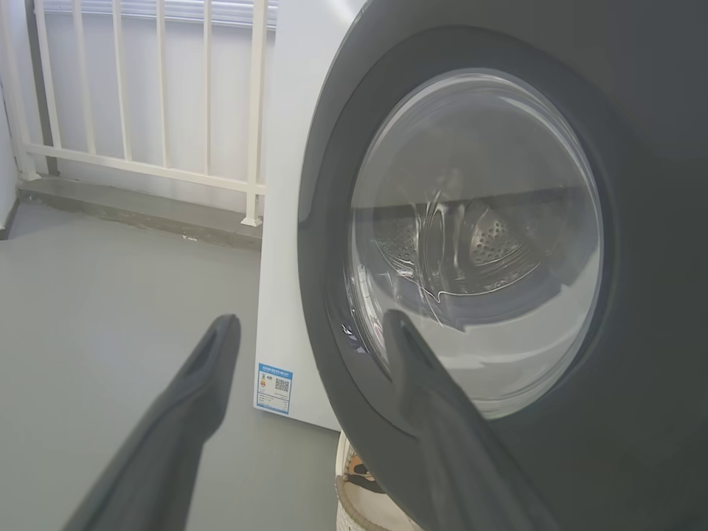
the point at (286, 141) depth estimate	49.7 cm
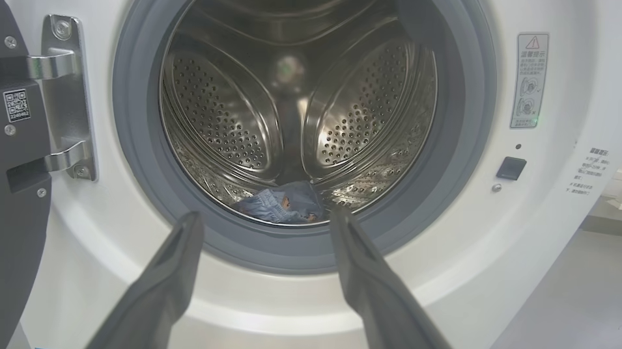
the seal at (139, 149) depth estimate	27.3 cm
